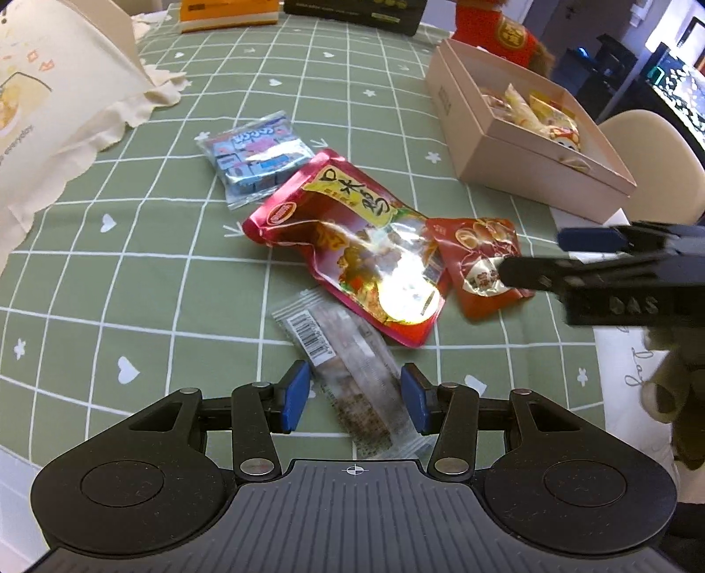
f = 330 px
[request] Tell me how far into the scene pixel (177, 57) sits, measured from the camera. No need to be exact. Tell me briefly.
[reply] The camera's distance to pixel (177, 57) comes out to 12 inches.
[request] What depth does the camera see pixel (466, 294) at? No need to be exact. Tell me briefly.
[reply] The depth of pixel (466, 294) is 8 inches.
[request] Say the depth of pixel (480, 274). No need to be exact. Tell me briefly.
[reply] The distance from the camera to pixel (480, 274) is 8 inches.
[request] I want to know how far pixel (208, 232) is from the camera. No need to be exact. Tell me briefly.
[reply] Looking through the camera, pixel (208, 232) is about 8 inches away.
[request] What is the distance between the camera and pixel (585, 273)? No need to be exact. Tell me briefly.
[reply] The range from the camera to pixel (585, 273) is 5 inches.
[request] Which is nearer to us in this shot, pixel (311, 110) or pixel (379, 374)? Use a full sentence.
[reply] Looking at pixel (311, 110) and pixel (379, 374), the camera sits closer to pixel (379, 374).
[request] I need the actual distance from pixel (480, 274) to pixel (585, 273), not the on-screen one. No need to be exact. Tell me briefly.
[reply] The Euclidean distance from pixel (480, 274) to pixel (585, 273) measures 3 inches.
